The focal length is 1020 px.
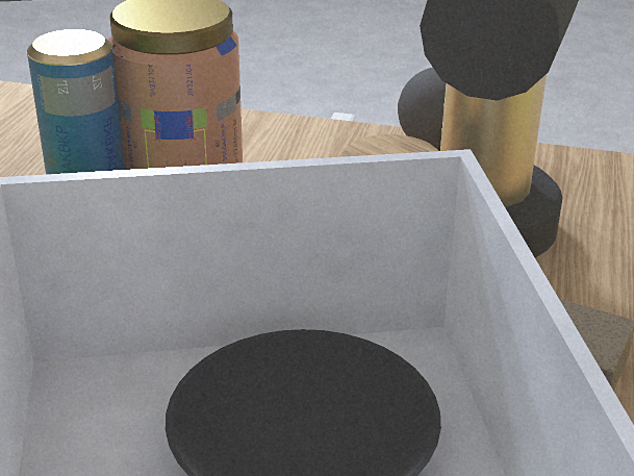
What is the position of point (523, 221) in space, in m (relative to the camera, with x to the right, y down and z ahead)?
(0.135, -0.011, 0.669)

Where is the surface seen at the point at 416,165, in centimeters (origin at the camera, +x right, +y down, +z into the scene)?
(5.5, -4.0, 56.0)

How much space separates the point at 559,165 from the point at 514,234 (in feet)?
1.101

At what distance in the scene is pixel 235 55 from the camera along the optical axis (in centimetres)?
68.8

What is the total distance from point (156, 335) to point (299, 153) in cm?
27.0

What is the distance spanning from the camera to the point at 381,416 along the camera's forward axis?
54.5 centimetres

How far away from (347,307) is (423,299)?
4.6cm

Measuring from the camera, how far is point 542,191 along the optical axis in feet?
2.305

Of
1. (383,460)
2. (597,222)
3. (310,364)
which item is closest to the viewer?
(383,460)

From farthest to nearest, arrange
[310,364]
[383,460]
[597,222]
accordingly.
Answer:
[597,222]
[310,364]
[383,460]

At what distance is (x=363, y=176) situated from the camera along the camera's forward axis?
55.9 cm

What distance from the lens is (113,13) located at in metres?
0.679

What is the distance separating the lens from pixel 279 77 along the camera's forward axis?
2.681 metres

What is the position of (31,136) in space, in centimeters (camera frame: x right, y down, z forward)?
(-23.3, -8.2, 84.0)

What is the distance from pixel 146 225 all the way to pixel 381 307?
0.491ft

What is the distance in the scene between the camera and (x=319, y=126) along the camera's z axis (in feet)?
2.830

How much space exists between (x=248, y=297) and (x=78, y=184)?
11.8 cm

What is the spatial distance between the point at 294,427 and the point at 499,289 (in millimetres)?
132

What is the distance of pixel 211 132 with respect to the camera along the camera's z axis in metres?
0.692

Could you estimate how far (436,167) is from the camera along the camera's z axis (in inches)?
22.15

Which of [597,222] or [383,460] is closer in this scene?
[383,460]
